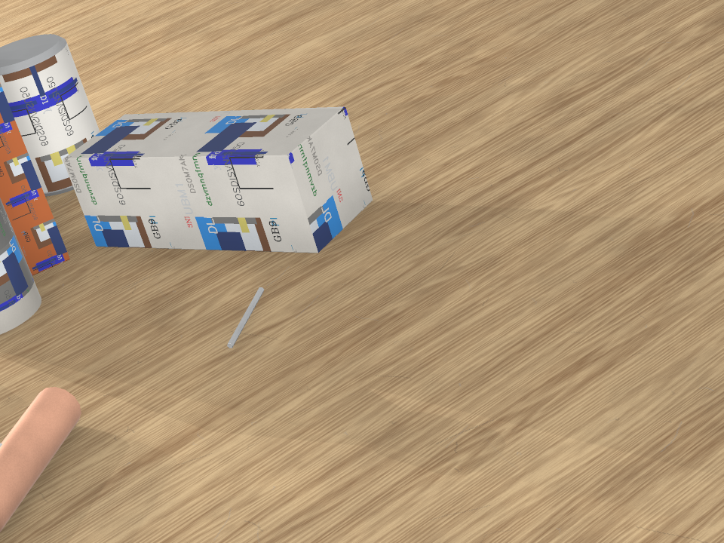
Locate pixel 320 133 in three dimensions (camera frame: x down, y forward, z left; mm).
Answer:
(-88, 983, 27)

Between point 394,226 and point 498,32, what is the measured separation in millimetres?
339

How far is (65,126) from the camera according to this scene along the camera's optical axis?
3.897ft

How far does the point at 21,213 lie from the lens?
3.481 ft

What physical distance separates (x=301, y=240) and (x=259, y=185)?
0.145 ft

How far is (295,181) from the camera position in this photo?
964 millimetres

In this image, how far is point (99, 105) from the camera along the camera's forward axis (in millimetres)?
1385

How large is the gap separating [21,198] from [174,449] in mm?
310

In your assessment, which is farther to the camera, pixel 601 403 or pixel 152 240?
pixel 152 240

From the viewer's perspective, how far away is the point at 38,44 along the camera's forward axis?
119.1cm

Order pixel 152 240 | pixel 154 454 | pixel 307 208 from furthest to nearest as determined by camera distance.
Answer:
pixel 152 240
pixel 307 208
pixel 154 454

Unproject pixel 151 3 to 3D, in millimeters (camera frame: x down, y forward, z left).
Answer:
(-288, 1651, 226)

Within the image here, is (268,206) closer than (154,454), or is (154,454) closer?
(154,454)

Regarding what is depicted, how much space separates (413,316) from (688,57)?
1.181 feet

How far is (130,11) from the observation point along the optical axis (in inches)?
64.74

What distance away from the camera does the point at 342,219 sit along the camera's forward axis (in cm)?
100.7

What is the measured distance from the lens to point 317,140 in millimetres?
981
